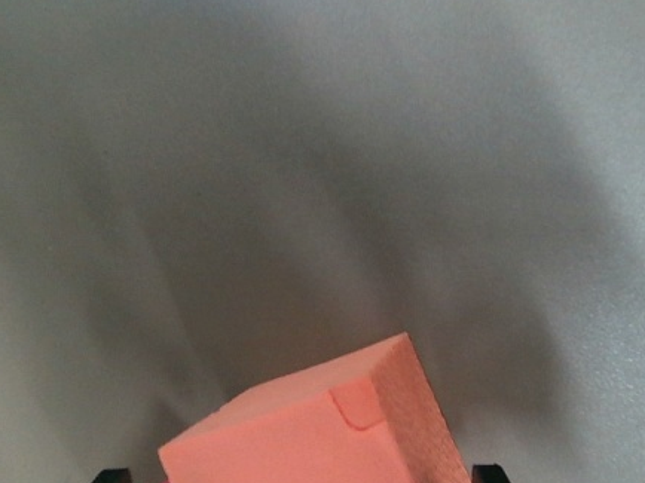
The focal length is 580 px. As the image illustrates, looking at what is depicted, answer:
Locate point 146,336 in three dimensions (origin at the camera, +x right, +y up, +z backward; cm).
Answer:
(-6.5, -3.5, -21.2)

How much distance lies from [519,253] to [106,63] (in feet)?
0.525

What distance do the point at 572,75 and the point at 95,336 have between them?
18.7 centimetres

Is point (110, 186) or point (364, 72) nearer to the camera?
point (364, 72)

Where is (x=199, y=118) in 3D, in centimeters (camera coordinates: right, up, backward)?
(-4.2, 4.3, -20.3)

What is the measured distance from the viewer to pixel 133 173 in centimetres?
21.2

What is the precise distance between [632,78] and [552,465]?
0.381 ft

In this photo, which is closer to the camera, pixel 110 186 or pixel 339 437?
pixel 339 437

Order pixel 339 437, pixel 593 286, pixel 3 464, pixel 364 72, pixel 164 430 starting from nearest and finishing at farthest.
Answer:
pixel 339 437 → pixel 593 286 → pixel 364 72 → pixel 164 430 → pixel 3 464

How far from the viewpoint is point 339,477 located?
0.122 meters

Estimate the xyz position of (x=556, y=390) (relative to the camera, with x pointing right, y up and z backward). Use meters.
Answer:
(0.070, -0.045, -0.168)

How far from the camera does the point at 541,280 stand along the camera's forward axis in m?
0.169

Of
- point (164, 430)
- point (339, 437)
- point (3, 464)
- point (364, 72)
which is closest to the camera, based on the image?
point (339, 437)

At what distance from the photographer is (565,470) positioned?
0.168 meters

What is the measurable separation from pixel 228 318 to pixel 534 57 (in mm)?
130

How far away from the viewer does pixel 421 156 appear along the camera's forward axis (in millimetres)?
180

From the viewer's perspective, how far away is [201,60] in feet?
0.665

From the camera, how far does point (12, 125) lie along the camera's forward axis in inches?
8.99

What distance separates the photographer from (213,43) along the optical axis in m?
0.201

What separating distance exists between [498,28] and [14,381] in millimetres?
221

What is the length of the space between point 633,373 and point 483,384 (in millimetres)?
43

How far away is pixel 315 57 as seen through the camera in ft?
0.623

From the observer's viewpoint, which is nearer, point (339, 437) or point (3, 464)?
point (339, 437)
